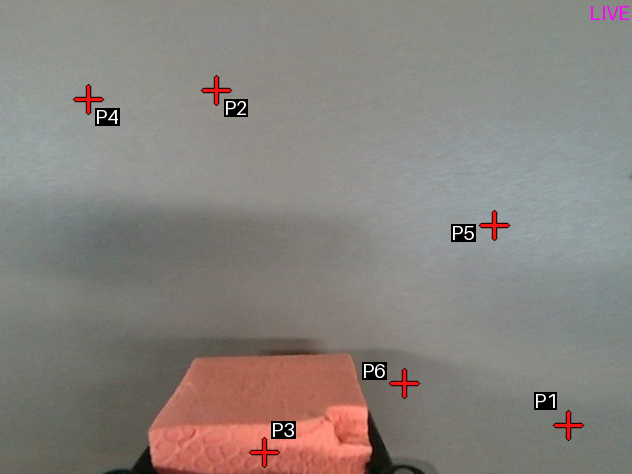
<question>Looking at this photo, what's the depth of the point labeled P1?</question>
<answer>Around 203 millimetres</answer>
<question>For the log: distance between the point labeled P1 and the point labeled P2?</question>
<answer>Around 210 millimetres</answer>
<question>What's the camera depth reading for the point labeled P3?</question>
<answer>Around 121 millimetres</answer>
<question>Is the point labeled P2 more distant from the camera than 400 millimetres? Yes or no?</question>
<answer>No</answer>
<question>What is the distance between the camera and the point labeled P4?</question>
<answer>Around 203 millimetres</answer>
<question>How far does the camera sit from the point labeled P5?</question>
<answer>Around 201 millimetres</answer>
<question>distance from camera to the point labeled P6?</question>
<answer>Around 204 millimetres</answer>
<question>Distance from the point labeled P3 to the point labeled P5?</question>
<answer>Around 134 millimetres</answer>
